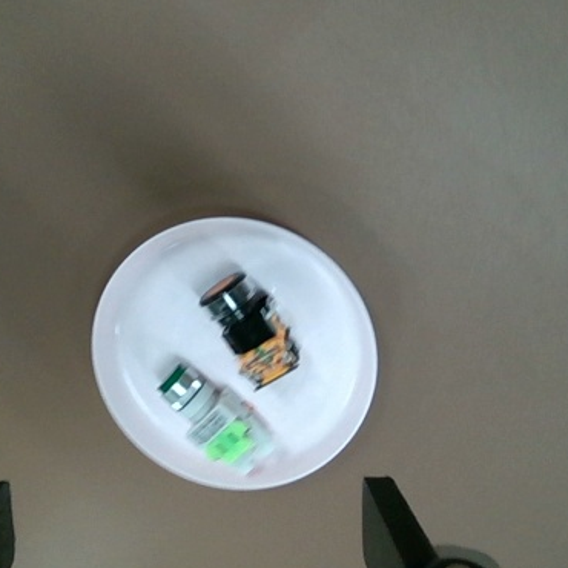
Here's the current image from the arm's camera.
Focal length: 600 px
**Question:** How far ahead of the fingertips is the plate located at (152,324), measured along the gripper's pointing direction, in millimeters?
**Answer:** Roughly 232 millimeters.

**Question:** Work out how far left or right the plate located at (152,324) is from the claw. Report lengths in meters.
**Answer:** 0.036 meters left.

